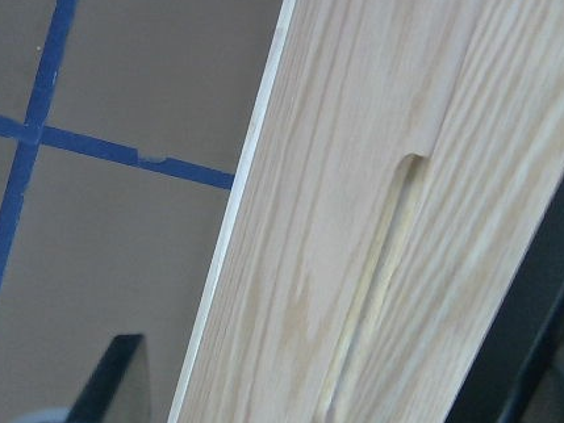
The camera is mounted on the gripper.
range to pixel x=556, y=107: 7 inches
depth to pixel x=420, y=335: 8 inches
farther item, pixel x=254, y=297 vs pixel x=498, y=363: Pixel x=254, y=297
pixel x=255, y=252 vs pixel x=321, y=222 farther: Pixel x=255, y=252
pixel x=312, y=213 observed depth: 11 inches
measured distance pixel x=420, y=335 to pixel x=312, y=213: 4 inches
